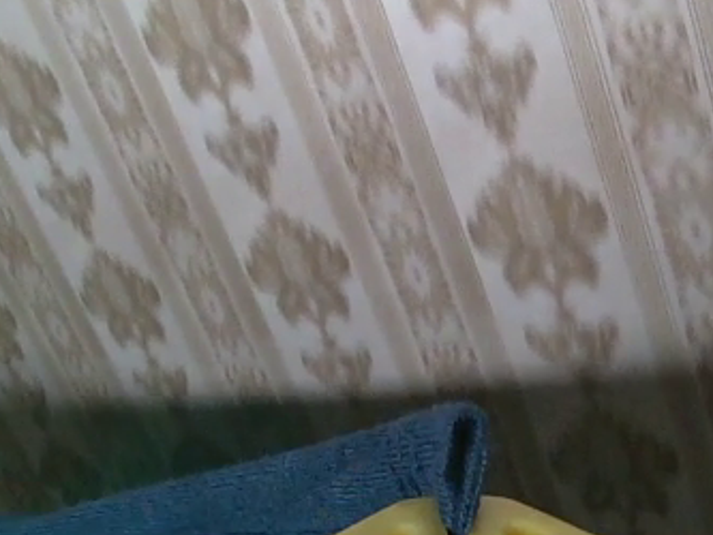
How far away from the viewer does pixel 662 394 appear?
0.39 metres

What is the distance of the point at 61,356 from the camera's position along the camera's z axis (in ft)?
1.96

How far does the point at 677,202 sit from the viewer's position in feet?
1.13

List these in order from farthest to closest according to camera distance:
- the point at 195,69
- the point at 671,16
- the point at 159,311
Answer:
the point at 159,311 > the point at 195,69 > the point at 671,16

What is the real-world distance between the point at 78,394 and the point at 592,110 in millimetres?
423

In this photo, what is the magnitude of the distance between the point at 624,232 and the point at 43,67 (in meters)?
0.33

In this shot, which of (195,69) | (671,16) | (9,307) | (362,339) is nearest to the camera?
(671,16)

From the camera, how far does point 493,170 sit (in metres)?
0.38

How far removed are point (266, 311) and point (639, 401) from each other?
21.2 cm

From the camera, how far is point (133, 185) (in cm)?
49.1

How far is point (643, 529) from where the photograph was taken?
0.43 m

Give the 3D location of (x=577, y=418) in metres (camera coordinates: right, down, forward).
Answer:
(0.112, 0.077, 0.420)

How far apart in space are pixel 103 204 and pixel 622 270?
305 mm

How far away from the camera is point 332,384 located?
0.49 m

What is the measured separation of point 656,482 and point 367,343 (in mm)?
167

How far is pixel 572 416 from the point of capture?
42.0 cm

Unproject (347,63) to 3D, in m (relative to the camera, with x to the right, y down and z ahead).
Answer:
(-0.004, -0.096, 0.389)

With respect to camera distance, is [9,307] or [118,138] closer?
[118,138]

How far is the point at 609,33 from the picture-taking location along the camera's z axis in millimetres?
326

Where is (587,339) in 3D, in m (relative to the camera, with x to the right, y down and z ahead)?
(0.112, 0.035, 0.397)

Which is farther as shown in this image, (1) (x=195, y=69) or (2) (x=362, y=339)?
(2) (x=362, y=339)

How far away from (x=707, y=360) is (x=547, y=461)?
0.11 m

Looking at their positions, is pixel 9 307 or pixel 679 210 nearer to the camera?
pixel 679 210
